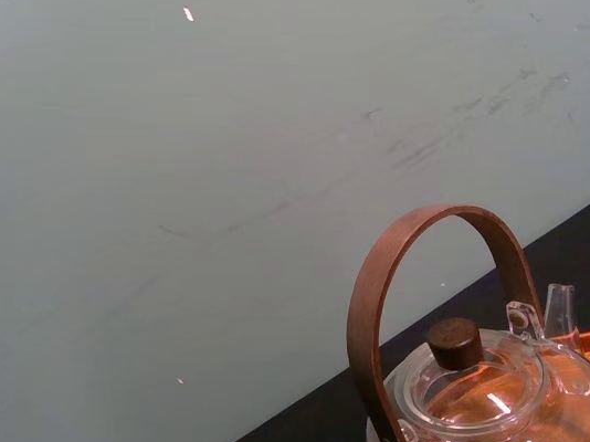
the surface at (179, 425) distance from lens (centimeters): 43.3
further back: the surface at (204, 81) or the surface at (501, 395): surface at (204, 81)
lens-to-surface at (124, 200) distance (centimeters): 37.4
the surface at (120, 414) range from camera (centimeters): 41.6
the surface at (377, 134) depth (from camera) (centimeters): 41.6
